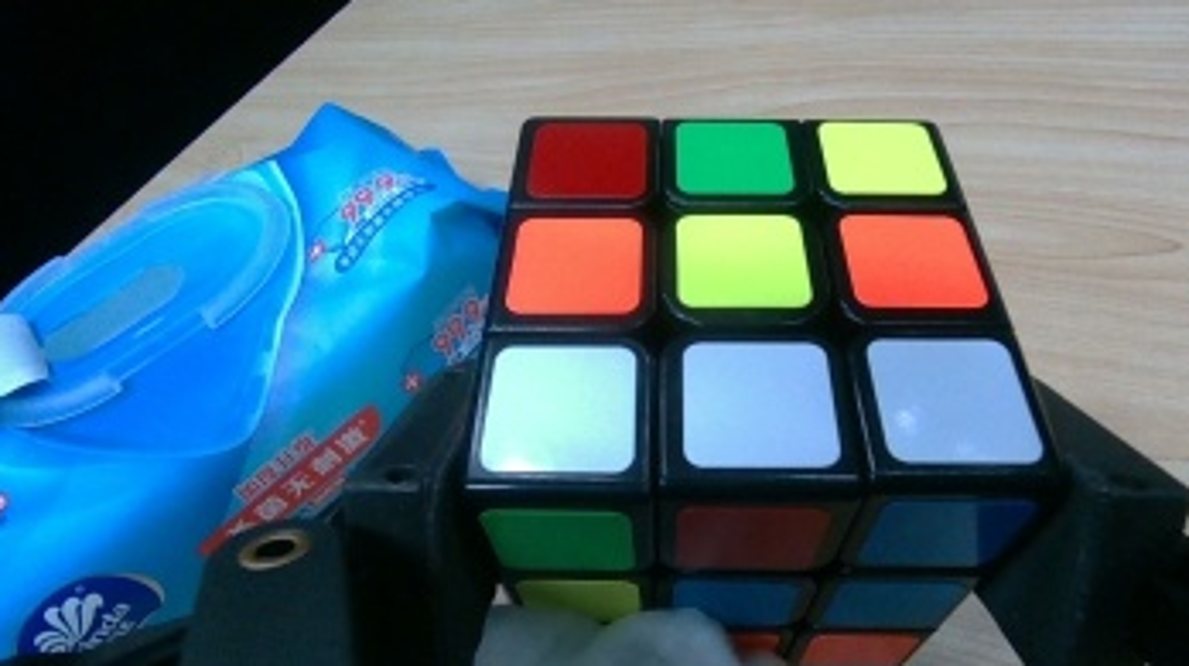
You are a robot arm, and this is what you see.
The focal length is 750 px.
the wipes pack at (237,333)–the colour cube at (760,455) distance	18.8 cm
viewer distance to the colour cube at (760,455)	7.3 cm
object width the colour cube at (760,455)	5.8 cm
